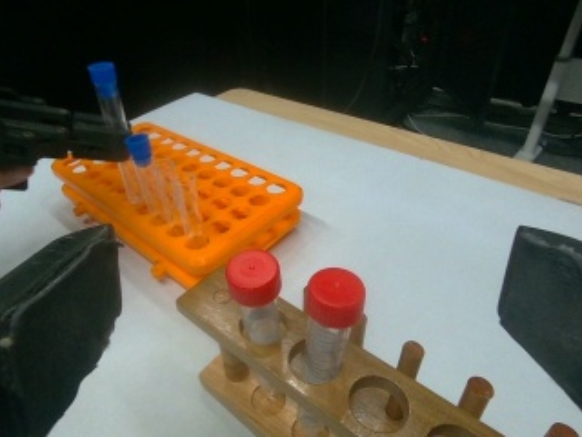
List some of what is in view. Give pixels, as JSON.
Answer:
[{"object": "wooden rack", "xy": [248, 363]}]

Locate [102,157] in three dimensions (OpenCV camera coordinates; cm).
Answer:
(-13.5, -4.4, 27.5)

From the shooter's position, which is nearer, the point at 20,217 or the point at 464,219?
the point at 464,219

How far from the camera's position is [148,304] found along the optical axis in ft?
1.000

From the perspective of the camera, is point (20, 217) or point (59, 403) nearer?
point (59, 403)

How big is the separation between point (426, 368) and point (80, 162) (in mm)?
368

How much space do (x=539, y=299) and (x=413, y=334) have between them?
218 millimetres

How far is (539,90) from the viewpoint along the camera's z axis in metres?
1.945

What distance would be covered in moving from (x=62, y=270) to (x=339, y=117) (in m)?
0.577

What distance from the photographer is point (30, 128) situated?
235 mm

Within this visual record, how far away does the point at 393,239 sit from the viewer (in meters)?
0.358

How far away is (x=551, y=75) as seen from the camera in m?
1.441

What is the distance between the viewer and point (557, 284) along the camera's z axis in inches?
2.81

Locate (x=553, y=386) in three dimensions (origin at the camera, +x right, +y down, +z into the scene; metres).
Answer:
(0.159, 0.102, 0.248)

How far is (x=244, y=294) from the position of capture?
144 millimetres

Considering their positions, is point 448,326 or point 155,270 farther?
point 155,270

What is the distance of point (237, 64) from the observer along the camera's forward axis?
66.40 inches

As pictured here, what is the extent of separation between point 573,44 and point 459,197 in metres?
1.358
